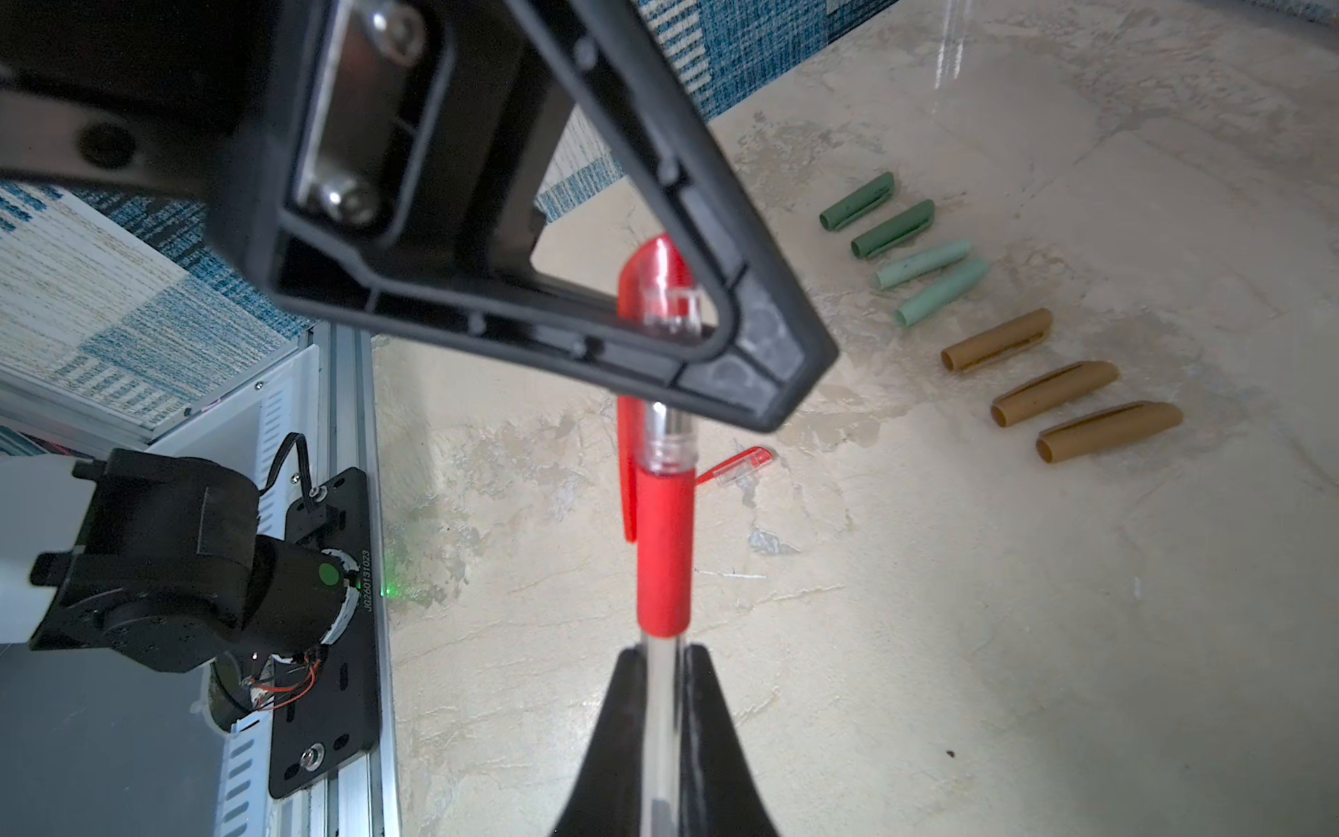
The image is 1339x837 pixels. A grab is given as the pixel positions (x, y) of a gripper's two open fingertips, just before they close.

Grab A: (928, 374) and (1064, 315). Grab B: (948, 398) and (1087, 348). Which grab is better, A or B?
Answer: A

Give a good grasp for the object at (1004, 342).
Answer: [[986, 324], [1008, 370]]

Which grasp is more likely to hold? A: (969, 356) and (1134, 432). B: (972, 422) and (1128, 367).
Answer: B

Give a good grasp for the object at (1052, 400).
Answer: [[976, 430], [1126, 362]]

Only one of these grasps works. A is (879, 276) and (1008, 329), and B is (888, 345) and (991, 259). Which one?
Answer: B

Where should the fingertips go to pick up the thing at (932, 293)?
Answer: [[921, 285], [961, 318]]

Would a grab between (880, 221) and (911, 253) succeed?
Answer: Yes

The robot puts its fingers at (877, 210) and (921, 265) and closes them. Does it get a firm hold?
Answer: No

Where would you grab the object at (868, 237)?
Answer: [[849, 262], [941, 212]]

